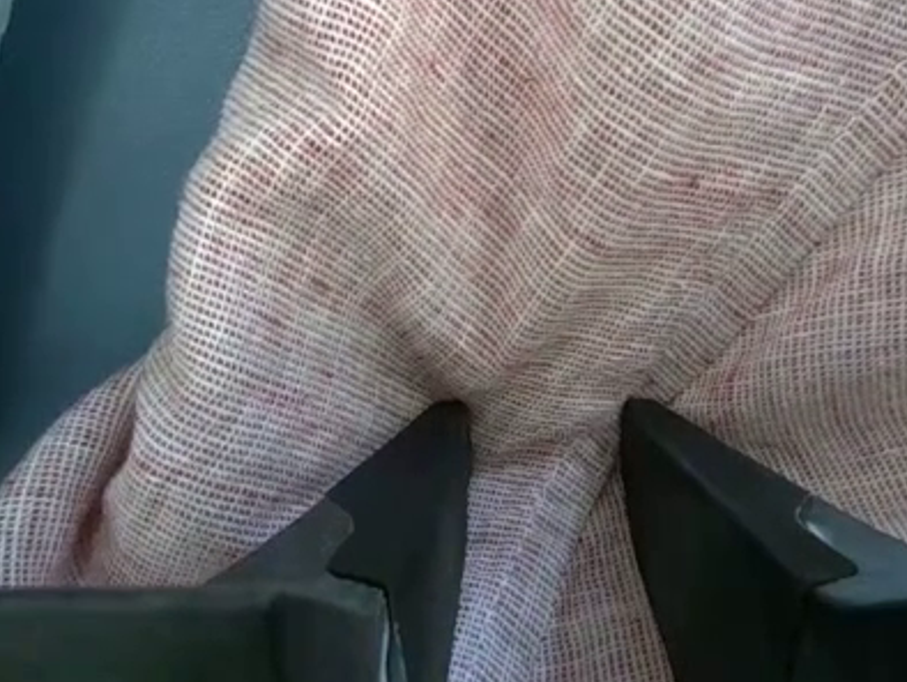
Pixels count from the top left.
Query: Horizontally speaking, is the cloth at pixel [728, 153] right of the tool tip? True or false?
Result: True
